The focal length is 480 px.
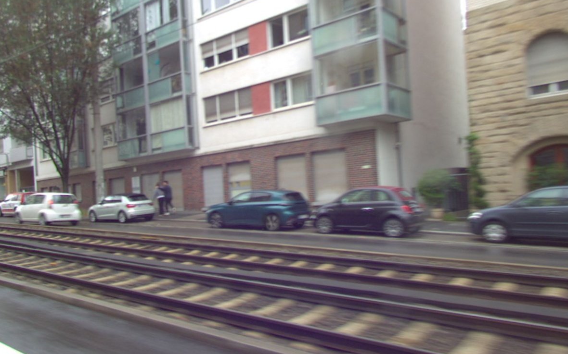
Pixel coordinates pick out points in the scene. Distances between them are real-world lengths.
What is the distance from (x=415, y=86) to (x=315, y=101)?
6.17m

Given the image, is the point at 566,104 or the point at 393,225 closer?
the point at 393,225

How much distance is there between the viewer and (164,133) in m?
26.1

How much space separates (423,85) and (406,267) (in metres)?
17.4

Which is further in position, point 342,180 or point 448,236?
point 342,180

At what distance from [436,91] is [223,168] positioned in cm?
1178

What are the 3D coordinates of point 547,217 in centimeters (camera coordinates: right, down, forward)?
(621, 95, 1216)

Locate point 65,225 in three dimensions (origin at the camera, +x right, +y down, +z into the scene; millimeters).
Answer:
(-9850, 2134, 20730)

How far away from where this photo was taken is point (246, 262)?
1083 centimetres

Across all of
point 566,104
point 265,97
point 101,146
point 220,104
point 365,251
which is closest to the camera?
point 365,251

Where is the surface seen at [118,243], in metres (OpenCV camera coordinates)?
(-5.16, 2.02, 14.48)

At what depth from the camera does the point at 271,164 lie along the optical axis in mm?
22686

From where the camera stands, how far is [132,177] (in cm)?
2903

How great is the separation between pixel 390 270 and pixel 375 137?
36.8 feet

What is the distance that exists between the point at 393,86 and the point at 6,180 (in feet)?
115

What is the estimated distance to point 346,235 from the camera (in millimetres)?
15525

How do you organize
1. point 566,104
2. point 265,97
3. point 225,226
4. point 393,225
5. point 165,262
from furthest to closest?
point 265,97 > point 225,226 > point 566,104 > point 393,225 > point 165,262

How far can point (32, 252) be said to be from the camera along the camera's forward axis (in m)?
11.7

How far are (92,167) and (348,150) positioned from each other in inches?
763

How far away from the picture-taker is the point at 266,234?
16.8 metres

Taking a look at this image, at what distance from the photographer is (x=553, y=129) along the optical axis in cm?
1611

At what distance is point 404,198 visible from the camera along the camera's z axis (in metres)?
14.6

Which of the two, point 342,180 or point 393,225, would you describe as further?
point 342,180
